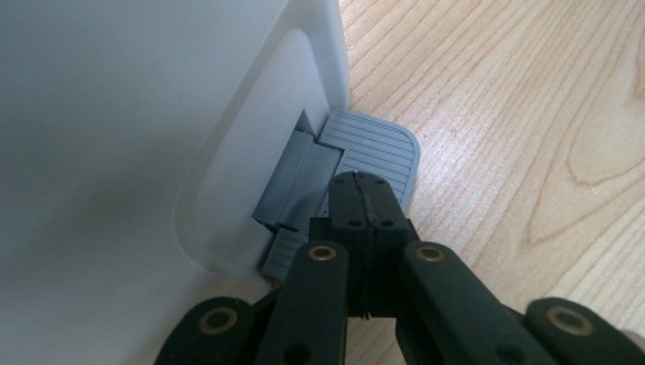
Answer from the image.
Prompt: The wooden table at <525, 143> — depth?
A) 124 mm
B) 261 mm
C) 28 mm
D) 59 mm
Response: A

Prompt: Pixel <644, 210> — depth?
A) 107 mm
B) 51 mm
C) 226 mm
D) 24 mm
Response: A

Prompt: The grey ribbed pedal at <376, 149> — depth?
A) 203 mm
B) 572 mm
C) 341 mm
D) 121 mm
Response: D

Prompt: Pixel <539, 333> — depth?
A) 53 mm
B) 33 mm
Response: A

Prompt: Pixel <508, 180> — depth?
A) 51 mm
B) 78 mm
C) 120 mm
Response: C

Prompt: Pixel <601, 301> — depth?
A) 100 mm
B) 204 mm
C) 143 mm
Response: A

